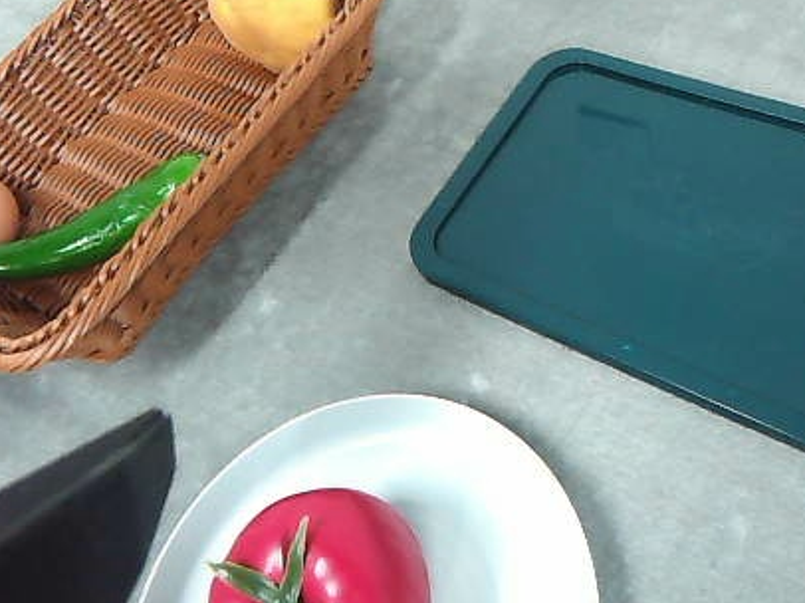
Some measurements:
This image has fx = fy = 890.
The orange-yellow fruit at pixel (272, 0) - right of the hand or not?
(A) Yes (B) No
B
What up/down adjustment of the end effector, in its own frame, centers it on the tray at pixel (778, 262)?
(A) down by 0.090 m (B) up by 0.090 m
A
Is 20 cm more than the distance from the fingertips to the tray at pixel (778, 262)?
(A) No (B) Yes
A
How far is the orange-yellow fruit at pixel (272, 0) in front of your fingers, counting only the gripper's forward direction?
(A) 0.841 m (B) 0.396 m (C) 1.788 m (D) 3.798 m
B
